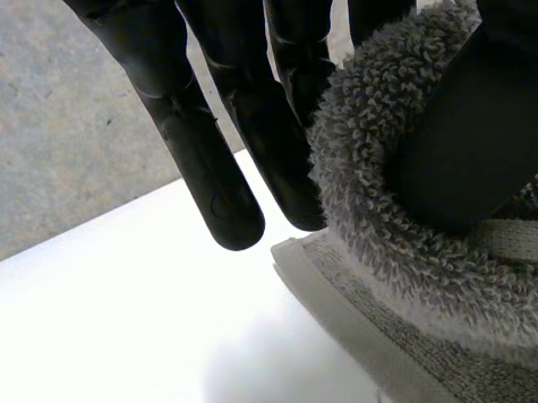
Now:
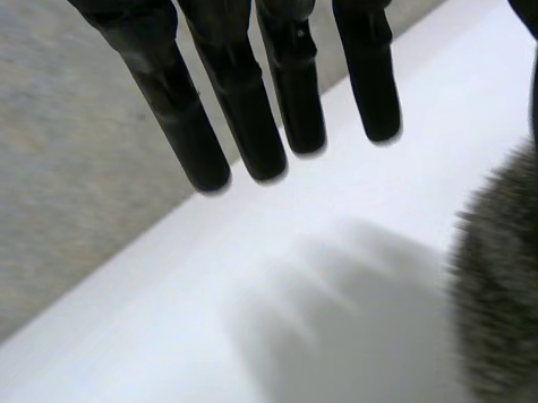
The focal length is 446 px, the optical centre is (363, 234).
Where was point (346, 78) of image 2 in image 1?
hidden
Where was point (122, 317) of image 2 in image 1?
[40, 291]
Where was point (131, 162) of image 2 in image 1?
[92, 158]
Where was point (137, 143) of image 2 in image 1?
[100, 143]
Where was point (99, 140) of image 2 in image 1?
[66, 134]
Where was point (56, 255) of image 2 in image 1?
[4, 223]
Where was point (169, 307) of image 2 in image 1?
[78, 291]
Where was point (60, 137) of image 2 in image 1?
[32, 125]
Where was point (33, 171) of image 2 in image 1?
[1, 149]
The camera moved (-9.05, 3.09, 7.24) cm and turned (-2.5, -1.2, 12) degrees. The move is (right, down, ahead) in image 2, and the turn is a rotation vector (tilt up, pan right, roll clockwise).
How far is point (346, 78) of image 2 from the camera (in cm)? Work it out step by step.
Same point in image 1: hidden, so can't triangulate
Depth ≈ 58.1 cm
